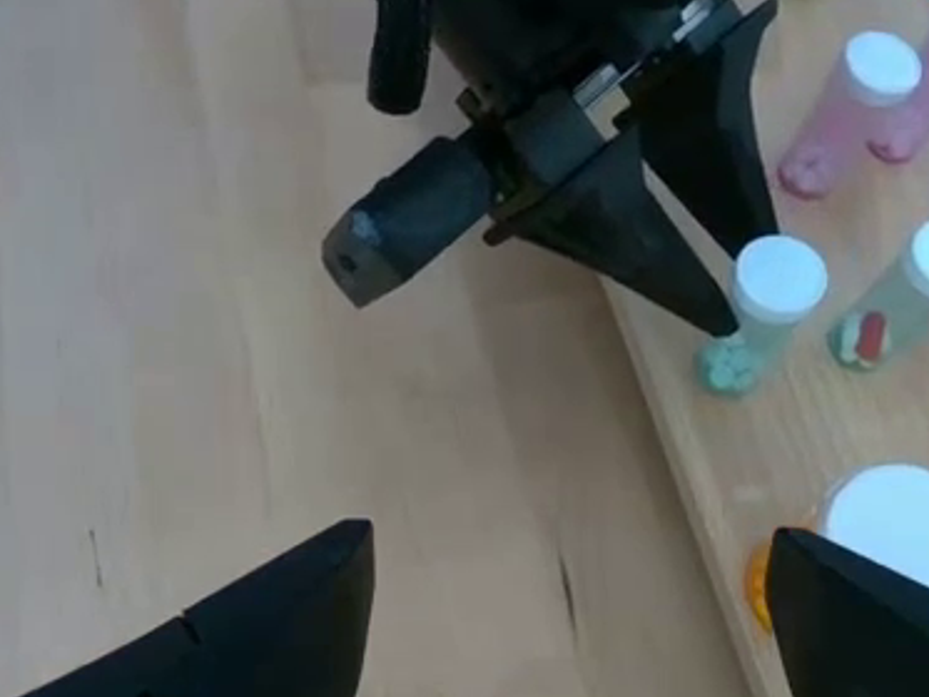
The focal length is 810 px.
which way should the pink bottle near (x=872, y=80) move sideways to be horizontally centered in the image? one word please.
Left
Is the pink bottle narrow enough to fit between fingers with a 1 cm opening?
No
